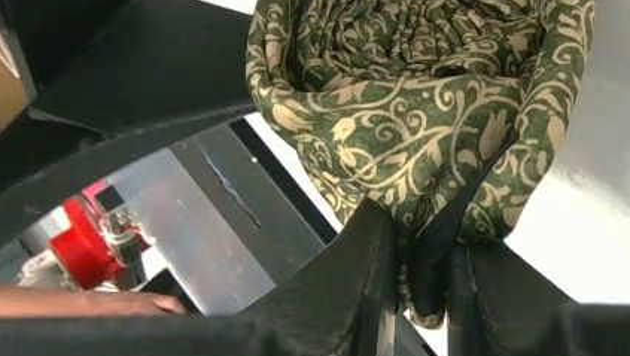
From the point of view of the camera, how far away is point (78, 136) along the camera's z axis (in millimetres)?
182

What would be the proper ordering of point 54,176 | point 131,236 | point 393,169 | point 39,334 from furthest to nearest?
1. point 131,236
2. point 54,176
3. point 393,169
4. point 39,334

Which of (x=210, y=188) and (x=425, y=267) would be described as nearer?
(x=425, y=267)

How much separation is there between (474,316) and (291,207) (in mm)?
300

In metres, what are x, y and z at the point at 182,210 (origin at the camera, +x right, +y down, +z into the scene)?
(-0.115, 0.028, 0.614)

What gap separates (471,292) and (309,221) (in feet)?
0.919

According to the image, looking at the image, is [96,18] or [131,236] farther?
[131,236]

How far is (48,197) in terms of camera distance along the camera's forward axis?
0.187 metres

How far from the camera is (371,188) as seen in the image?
12.2cm

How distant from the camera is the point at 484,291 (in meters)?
0.086

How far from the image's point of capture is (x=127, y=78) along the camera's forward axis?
7.57 inches

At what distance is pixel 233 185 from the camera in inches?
17.34

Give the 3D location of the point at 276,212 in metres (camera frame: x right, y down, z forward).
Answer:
(-0.021, 0.020, 0.400)

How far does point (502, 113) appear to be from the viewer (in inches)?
4.54

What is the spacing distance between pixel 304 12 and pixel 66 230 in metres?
1.065

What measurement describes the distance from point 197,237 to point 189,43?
17.70 inches

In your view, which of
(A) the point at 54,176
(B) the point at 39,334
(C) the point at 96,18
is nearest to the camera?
(B) the point at 39,334

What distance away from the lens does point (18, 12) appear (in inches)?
6.96

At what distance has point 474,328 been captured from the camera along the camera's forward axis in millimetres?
76

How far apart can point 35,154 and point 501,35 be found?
0.121 metres

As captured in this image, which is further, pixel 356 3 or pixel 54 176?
pixel 54 176

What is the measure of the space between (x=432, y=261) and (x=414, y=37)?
5.1cm

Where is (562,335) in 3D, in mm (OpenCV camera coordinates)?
(14, 9, 35)
